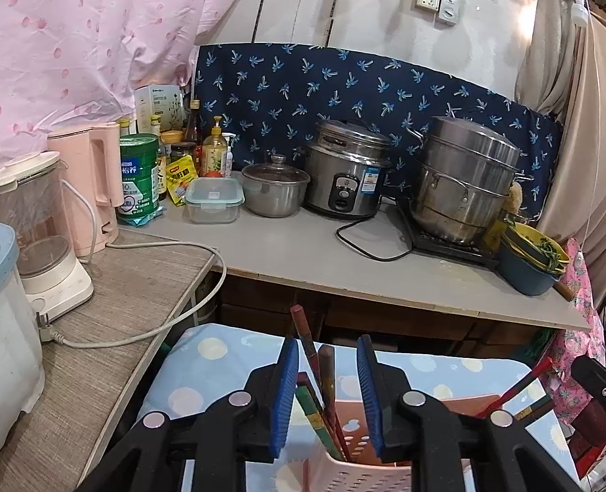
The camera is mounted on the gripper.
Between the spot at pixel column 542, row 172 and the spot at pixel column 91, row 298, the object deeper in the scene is the spot at pixel column 542, row 172.
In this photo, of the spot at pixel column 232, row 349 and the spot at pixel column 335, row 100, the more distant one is the spot at pixel column 335, row 100.
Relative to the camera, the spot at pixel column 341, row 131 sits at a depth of 721 millimeters.
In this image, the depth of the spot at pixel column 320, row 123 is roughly 771 millimeters.
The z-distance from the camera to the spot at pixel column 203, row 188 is 716 millimeters.
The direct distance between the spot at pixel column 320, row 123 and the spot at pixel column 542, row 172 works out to 850 millimeters.
